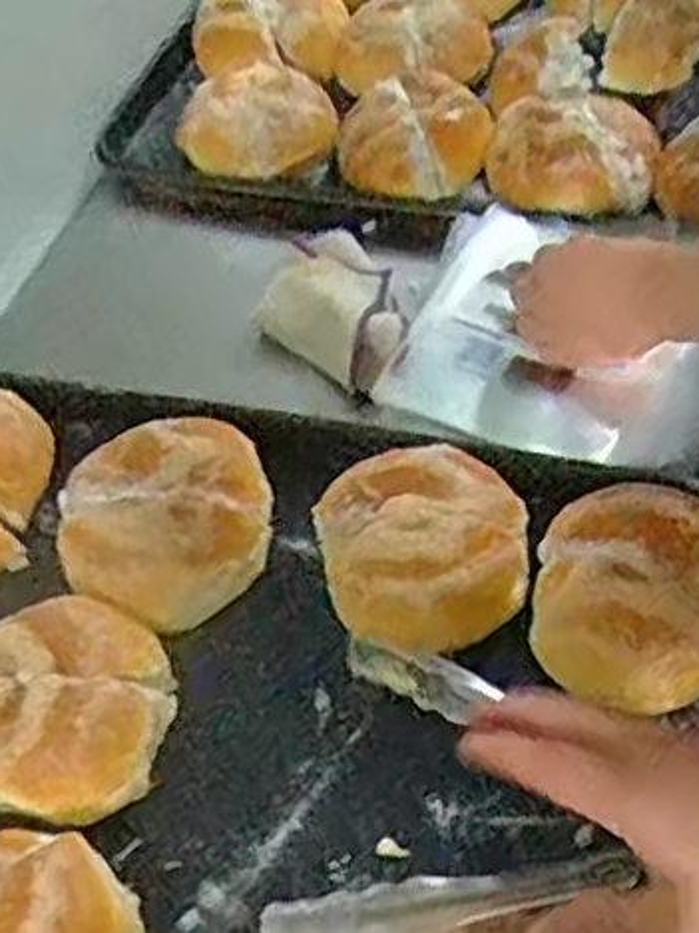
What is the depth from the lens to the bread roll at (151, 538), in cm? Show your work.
Opposite edges: (56, 527), (272, 527)
Actual span across the line of sight ≈ 12.8 cm
Apparent span = 272 − 56 = 216 px
Focal length ≈ 1160 px
Depth = focal length × actual span / apparent span = 1160 × 12.8 / 216 = 68.7 cm
